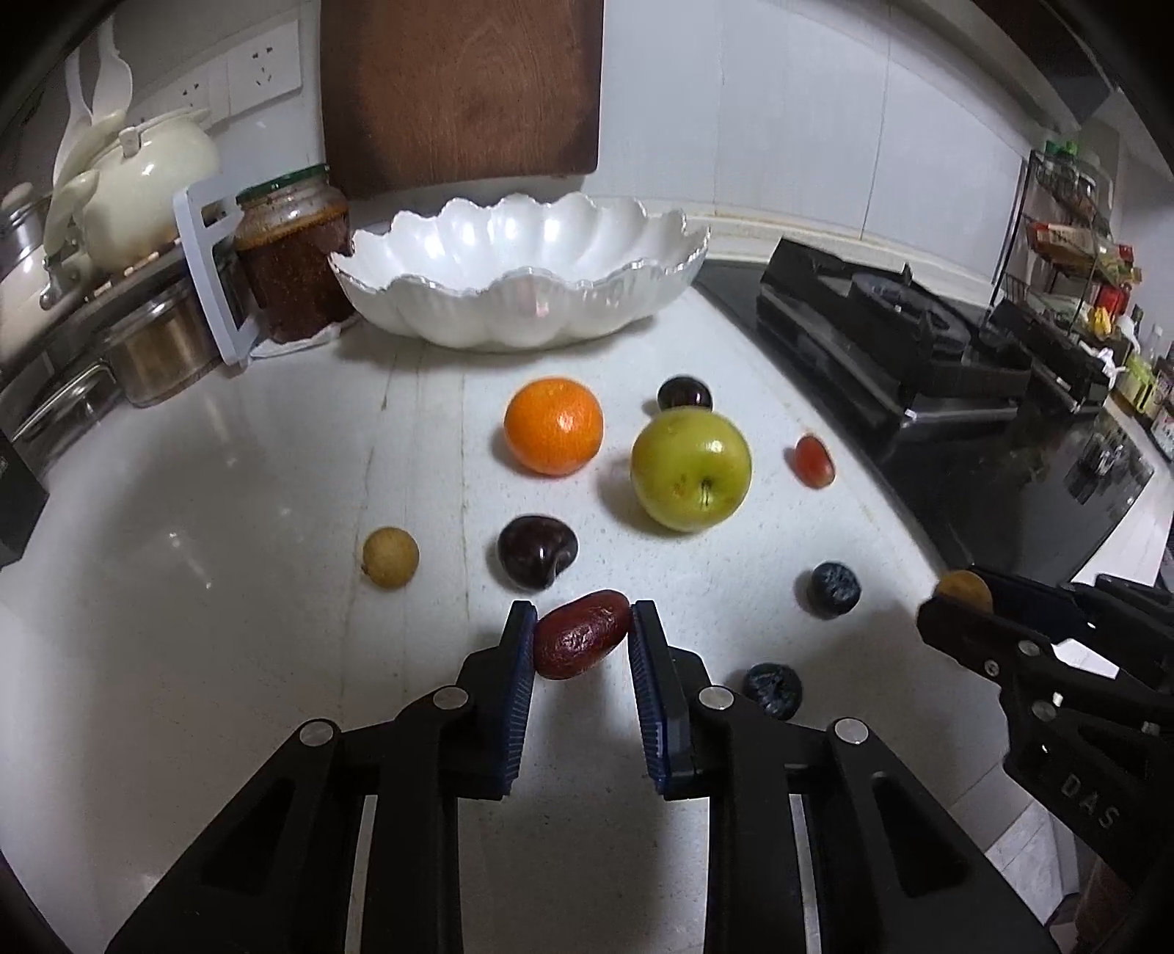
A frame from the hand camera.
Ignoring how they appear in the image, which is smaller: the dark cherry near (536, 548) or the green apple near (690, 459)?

The dark cherry.

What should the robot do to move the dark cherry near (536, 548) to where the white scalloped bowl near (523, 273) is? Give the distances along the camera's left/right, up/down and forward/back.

0.012 m left / 0.126 m up / 0.043 m forward.

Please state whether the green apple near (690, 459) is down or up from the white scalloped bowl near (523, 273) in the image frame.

Down.

